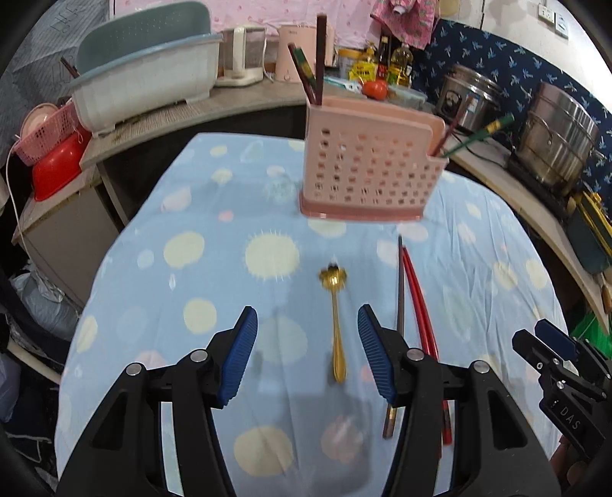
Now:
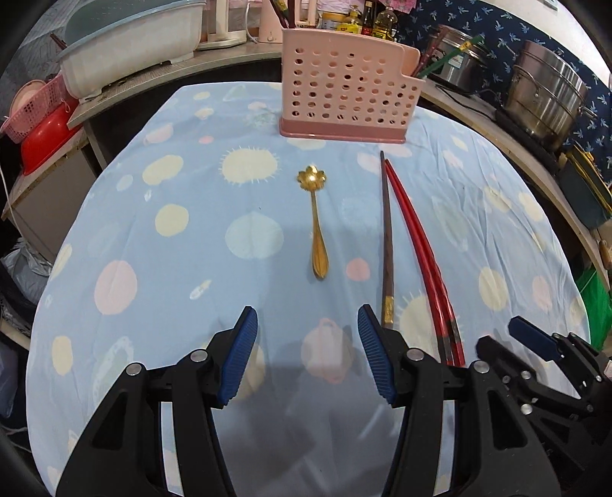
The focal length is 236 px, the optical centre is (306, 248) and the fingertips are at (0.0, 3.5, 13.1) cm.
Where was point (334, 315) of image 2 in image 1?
[348, 413]
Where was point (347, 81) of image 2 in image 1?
[372, 165]
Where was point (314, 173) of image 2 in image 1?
[336, 273]
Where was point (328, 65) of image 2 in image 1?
[354, 149]
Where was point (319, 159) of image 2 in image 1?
[340, 251]
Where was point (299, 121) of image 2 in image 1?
[321, 203]
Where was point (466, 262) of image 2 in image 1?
[467, 352]
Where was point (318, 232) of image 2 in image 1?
[337, 338]
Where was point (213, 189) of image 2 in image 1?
[237, 283]
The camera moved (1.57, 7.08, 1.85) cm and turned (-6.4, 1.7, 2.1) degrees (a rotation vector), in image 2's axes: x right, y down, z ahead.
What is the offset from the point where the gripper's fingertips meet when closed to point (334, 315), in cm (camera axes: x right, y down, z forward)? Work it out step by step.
Match in image 1: (348, 413)
Lens distortion: too large to triangulate
Estimated depth ≈ 15.5 cm
Right of the camera ≈ 1.9 cm
Down from the camera ≈ 4.6 cm
Offset = (right, down, depth) - fingertips = (1.9, 4.6, 15.5) - (0.0, 3.5, 13.1) = (1.9, 1.1, 2.4) cm
Between the fingers? no
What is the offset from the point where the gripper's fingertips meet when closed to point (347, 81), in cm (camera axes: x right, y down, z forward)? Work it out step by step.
Match in image 1: (372, 165)
Lens distortion: too large to triangulate
Estimated depth ≈ 22.0 cm
Right of the camera ≈ 4.8 cm
Down from the camera ≈ -19.4 cm
Offset = (right, down, depth) - fingertips = (4.8, -19.4, 22.0) - (0.0, 3.5, 13.1) = (4.8, -22.9, 8.9) cm
Between the fingers? no
